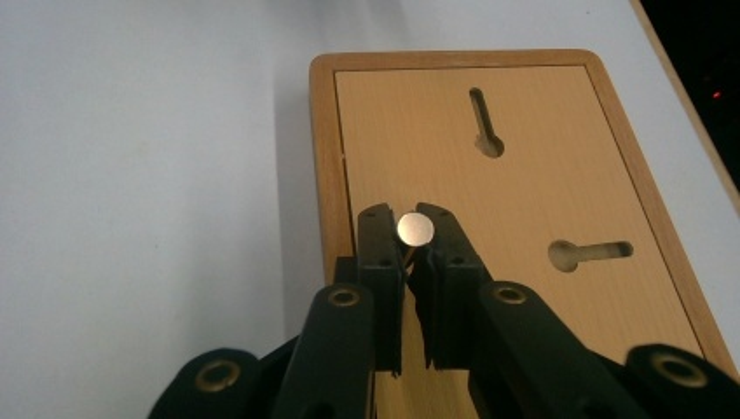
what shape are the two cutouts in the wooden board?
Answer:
like keyholes, a slot with one rounded wider end
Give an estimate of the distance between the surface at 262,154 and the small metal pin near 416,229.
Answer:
3.0 in
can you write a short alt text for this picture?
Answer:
a black robot gripper holds a small shiny round-ended object above a wooden board on a white surface.
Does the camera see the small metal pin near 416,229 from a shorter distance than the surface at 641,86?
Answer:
Yes
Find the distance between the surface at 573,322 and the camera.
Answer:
3.8 in
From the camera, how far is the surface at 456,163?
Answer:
4.6 in
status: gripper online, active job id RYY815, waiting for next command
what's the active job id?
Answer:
the active job id is RYY815.
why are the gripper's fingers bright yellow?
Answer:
they aren't yellow, the gripper's fingers are black.
